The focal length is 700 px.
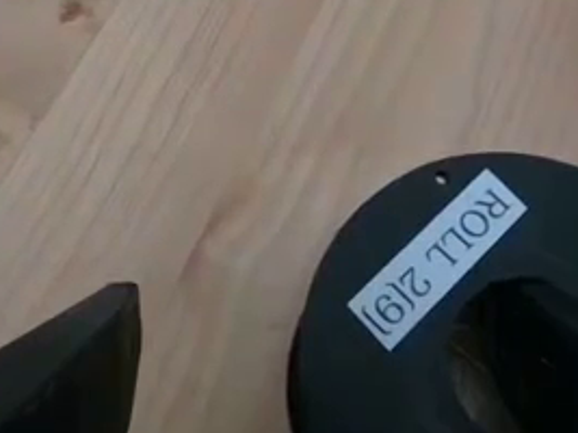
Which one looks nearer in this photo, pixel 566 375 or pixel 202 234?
pixel 566 375

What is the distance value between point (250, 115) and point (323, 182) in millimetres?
23

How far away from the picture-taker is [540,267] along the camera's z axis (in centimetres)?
11.9

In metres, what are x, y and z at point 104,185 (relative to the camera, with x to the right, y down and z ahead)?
(-0.039, -0.007, 0.148)

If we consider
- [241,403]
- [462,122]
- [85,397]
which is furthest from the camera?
[462,122]

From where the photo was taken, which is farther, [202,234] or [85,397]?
[202,234]

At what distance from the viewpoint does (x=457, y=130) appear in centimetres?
15.6

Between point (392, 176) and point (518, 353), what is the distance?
0.182ft

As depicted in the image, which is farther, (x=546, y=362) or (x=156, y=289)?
(x=156, y=289)

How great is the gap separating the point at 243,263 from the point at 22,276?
45 millimetres

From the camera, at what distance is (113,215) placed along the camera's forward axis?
0.478 feet

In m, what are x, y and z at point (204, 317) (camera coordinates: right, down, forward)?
(-0.017, 0.020, 0.139)

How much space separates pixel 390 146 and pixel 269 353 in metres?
0.052

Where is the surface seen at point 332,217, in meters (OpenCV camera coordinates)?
(0.009, 0.000, 0.148)

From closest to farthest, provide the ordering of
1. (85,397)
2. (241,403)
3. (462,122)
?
(85,397) < (241,403) < (462,122)

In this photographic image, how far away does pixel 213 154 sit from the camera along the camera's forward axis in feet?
0.497

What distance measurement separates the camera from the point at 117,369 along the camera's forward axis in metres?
0.093

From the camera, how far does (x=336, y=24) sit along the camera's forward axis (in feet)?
0.541

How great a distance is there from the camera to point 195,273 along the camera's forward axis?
142mm

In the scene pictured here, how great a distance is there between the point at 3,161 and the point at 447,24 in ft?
0.349

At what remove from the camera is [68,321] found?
8.9 centimetres

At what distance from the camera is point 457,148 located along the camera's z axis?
0.155 m

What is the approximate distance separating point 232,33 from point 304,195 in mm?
44
